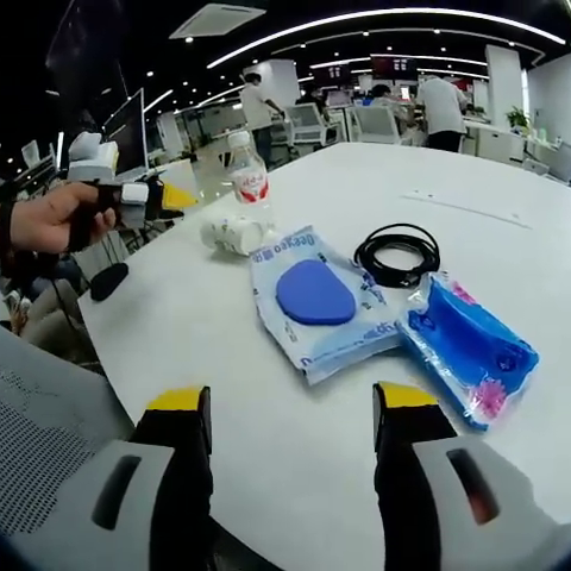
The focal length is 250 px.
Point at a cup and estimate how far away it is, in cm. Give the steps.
Pixel: (237, 234)
Edge pixels: (228, 250), (236, 215)
Size in pixels = √((236 − 228)² + (250 − 215)²) = 36 px
Physical size ≈ 5.3 cm
Distance = focal length × physical size ÷ size in pixels = 250 × 5.3 ÷ 36 = 36.8 cm
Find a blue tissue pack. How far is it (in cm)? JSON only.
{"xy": [481, 365], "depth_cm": 15.2}
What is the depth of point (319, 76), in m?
2.764
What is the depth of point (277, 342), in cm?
24.2
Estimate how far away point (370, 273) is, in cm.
28.6
